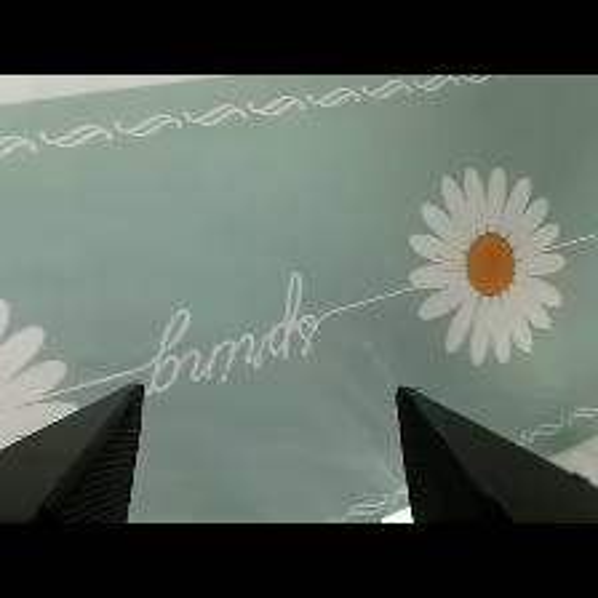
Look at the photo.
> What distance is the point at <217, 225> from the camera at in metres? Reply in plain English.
Looks like 0.323 m.
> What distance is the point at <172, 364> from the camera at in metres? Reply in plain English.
Looks like 0.315 m.
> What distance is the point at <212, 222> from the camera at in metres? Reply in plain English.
Looks like 0.322 m.
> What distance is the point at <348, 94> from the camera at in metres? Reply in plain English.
Looks like 0.352 m.
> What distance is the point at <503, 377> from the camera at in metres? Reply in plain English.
Looks like 0.398 m.
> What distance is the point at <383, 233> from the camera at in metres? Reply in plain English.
Looks like 0.361 m.
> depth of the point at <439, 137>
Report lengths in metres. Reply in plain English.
0.375 m, roughly.
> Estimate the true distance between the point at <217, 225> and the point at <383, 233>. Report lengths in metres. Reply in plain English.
approx 0.097 m
